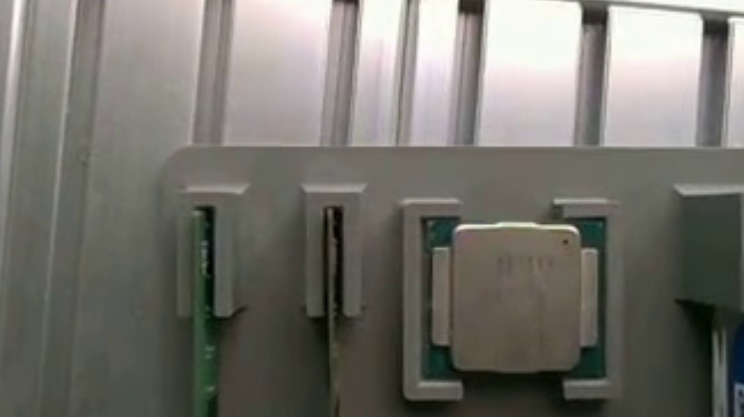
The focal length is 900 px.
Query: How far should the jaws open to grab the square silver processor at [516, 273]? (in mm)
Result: 38 mm
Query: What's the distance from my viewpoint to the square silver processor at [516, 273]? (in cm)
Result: About 26.3 cm from the camera.
